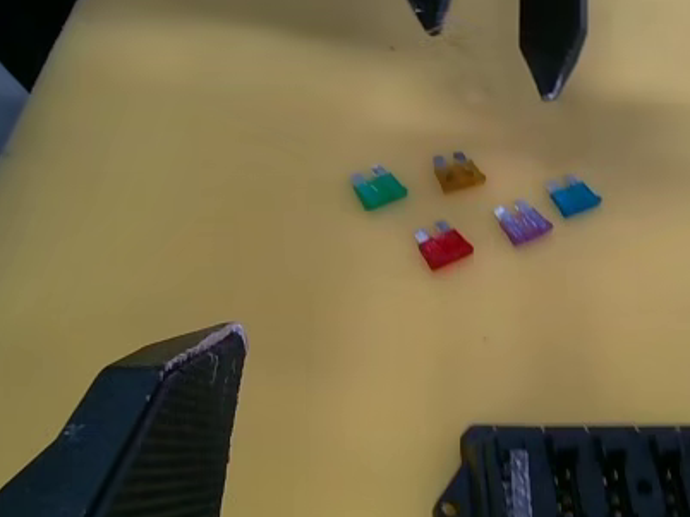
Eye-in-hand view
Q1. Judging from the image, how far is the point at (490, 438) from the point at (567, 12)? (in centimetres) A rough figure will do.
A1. About 17cm apart.

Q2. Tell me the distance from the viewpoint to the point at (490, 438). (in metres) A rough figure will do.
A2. Looks like 0.20m.

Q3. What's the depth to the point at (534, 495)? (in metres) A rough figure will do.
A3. It's roughly 0.18m from the lens.

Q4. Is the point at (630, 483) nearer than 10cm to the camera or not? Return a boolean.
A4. false

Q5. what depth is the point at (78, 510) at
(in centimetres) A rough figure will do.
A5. The depth is 6cm.

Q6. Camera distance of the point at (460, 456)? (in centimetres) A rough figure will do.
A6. I'd say 20cm.

